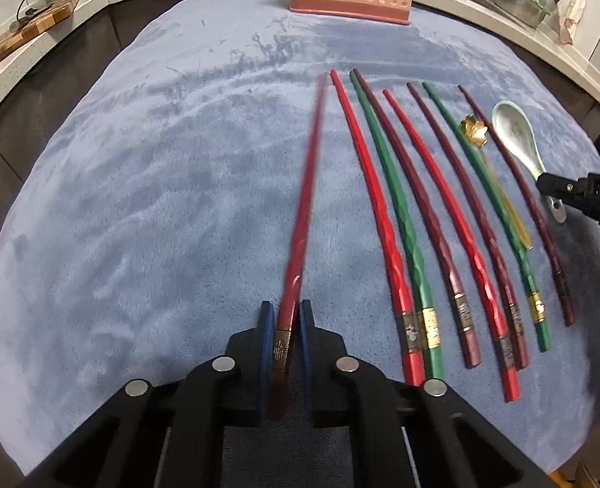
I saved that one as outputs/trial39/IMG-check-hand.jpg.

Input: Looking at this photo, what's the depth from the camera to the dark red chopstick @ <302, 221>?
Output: 0.145 meters
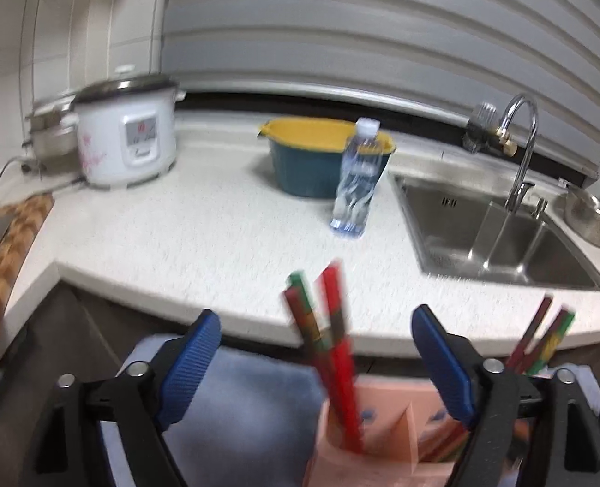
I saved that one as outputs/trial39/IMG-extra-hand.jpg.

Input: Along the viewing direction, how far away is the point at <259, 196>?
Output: 0.532 meters
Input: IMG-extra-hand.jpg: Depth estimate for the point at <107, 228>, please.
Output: 0.401 meters
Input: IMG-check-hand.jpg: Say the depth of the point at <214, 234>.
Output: 0.137 meters
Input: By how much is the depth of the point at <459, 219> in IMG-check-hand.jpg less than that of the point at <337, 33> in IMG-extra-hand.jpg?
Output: 0.454 meters
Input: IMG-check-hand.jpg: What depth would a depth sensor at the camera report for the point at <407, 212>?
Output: 0.151 meters
